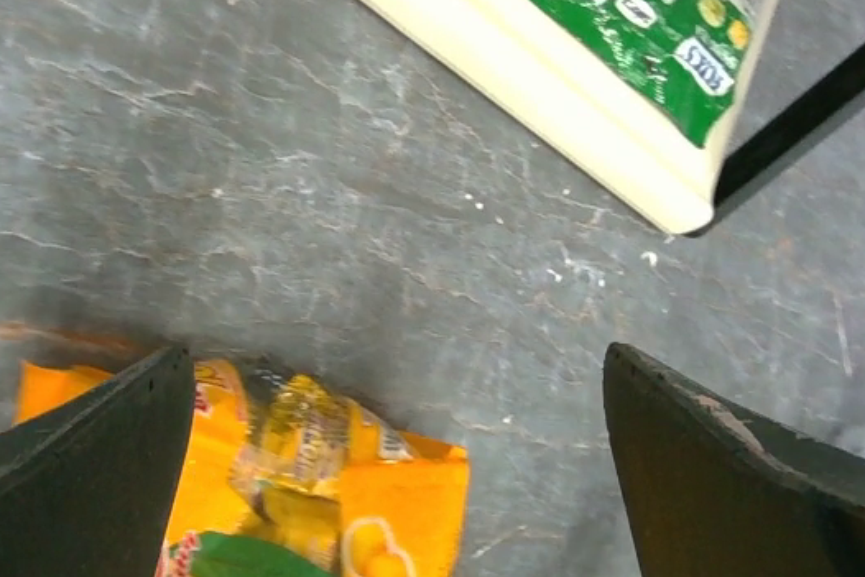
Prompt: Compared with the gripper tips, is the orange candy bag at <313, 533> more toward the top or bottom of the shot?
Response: bottom

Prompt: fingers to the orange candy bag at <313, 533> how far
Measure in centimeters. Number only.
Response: 11.2

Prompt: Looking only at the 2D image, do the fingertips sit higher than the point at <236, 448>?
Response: yes

